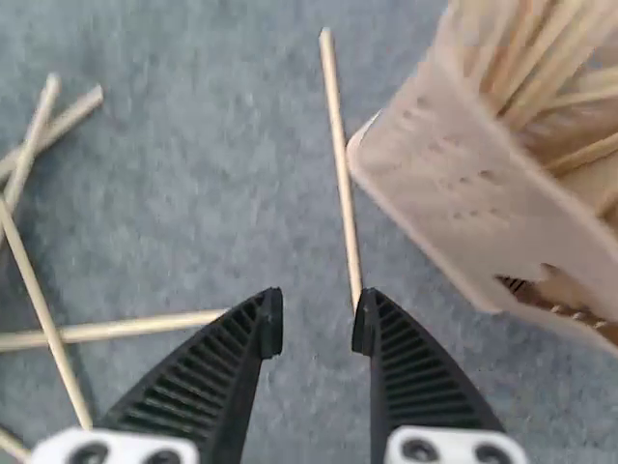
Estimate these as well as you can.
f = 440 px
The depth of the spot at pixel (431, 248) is 25.5 cm.
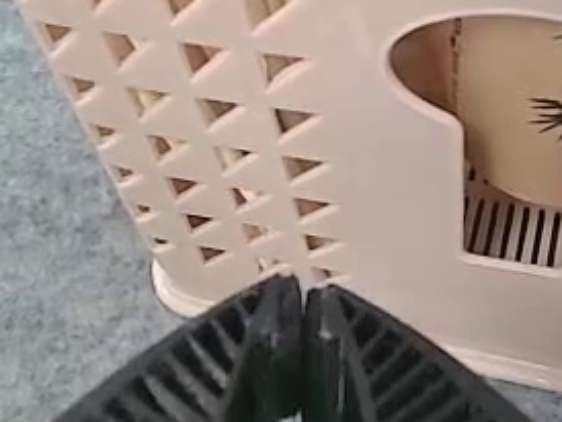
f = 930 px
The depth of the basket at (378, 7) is 14.1 cm.
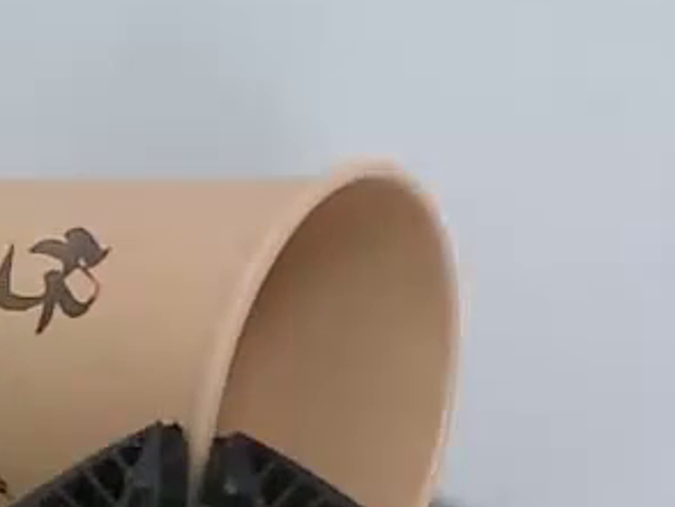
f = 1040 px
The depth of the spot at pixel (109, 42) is 45.0 cm.
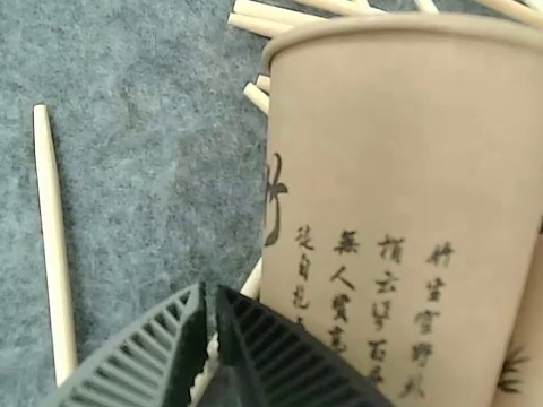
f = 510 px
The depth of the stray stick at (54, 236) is 15.5 cm.
